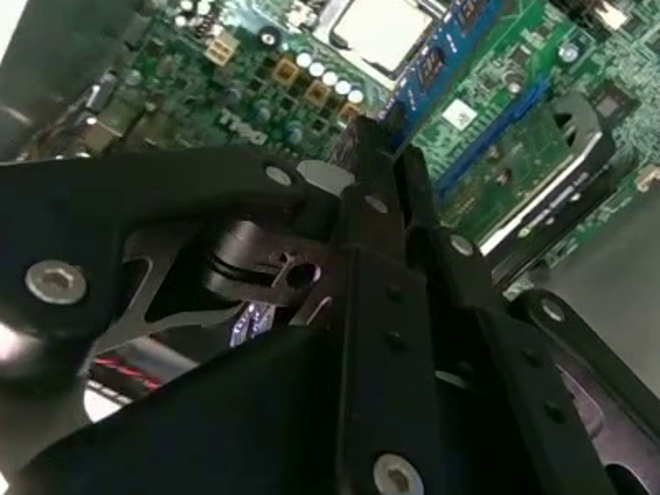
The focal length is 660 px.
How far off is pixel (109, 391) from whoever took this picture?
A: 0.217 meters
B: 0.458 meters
A: 0.217 meters
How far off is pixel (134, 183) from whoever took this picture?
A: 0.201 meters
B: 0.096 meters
B: 0.096 meters
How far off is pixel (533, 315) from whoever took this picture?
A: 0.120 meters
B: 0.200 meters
A: 0.120 meters
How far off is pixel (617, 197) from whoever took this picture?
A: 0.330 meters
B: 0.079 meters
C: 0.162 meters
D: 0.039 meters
A: 0.330 meters
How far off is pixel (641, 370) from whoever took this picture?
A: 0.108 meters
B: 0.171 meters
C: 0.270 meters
C: 0.270 meters
